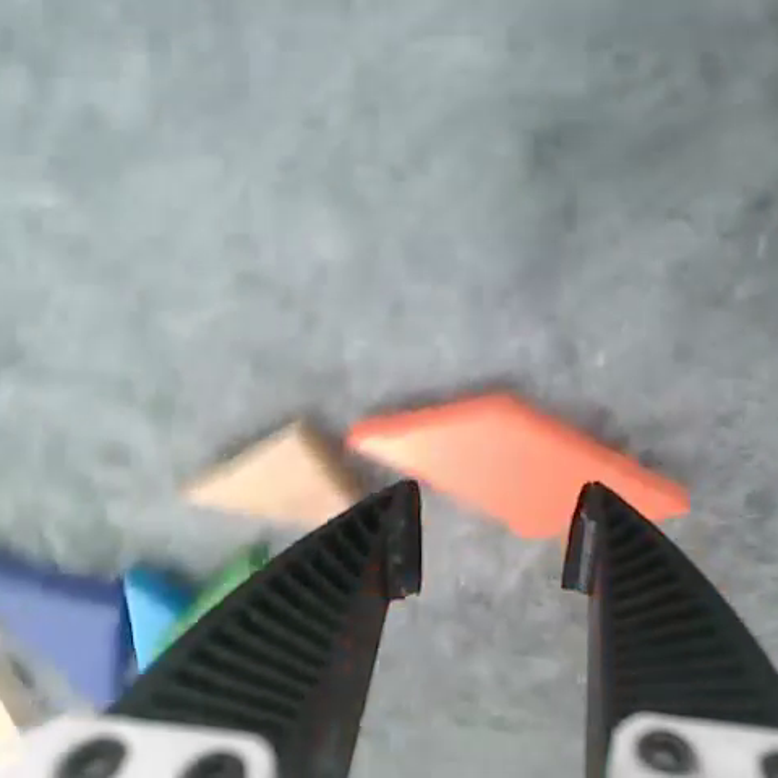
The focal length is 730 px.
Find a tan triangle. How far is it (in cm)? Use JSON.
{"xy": [289, 478], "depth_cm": 16.4}
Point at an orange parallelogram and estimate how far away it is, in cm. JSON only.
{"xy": [501, 457], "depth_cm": 16.1}
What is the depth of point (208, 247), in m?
0.15
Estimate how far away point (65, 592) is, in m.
0.18
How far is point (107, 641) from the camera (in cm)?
19.0
